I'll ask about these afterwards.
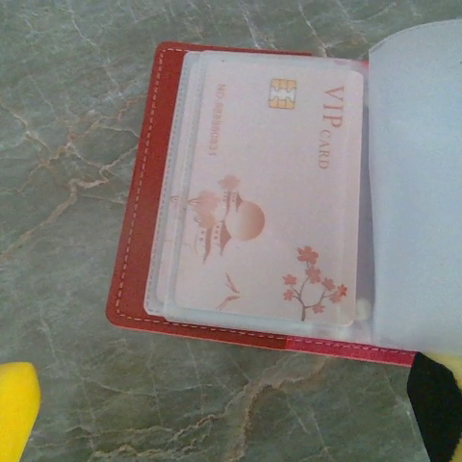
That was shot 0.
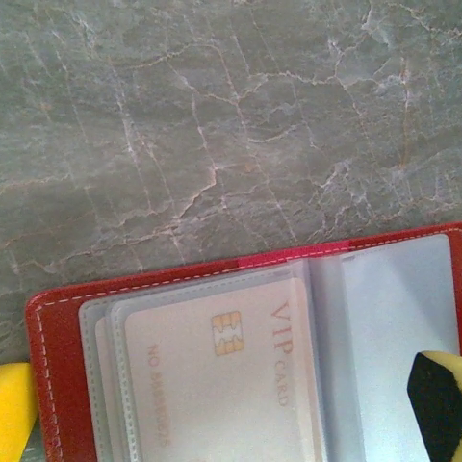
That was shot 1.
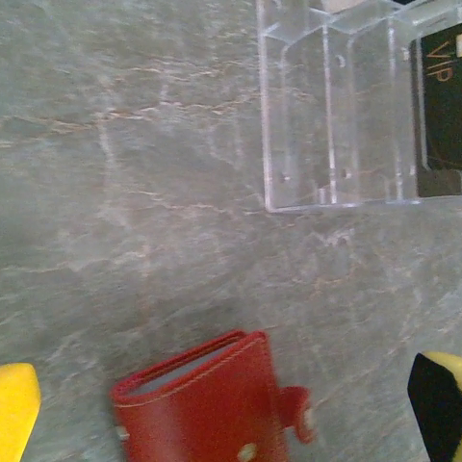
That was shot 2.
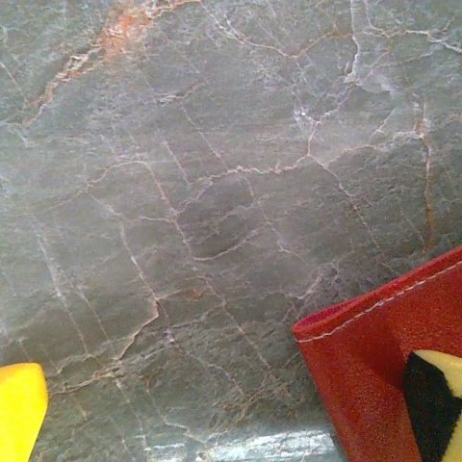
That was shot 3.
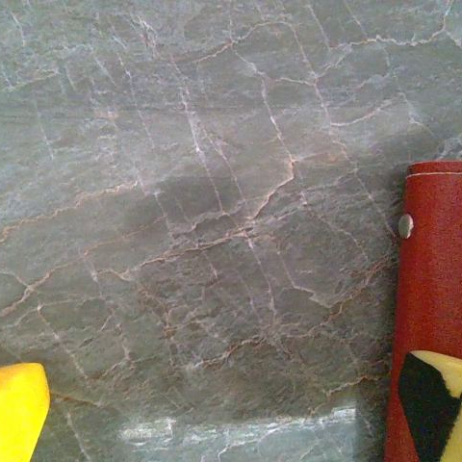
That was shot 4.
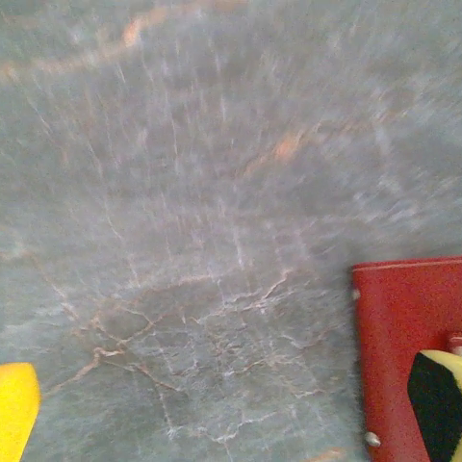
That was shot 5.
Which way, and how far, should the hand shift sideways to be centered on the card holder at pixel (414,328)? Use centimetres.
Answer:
right: 10.2 centimeters
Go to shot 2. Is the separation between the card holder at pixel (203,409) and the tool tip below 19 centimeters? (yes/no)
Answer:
yes
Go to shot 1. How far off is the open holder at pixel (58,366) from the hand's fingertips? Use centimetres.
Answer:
4.1 centimeters
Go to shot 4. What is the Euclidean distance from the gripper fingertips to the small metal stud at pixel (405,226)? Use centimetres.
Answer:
6.1 centimeters
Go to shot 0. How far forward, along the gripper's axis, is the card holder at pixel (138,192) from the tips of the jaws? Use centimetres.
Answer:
5.8 centimeters
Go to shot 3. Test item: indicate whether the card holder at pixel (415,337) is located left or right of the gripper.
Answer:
right
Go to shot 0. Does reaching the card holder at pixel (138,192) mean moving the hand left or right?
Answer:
left
